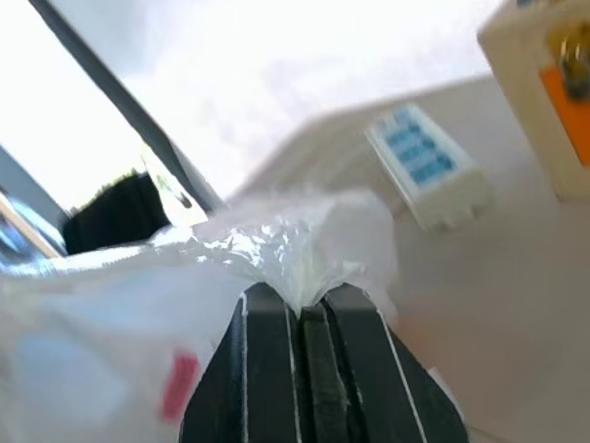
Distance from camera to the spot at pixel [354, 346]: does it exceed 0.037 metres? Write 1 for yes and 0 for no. 1
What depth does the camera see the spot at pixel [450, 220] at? 41.2 centimetres
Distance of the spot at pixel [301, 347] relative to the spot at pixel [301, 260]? 3.0 centimetres
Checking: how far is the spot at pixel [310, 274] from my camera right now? 9.8 centimetres
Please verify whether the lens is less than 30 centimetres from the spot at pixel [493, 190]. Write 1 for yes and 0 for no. 0
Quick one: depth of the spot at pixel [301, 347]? 7.4 centimetres
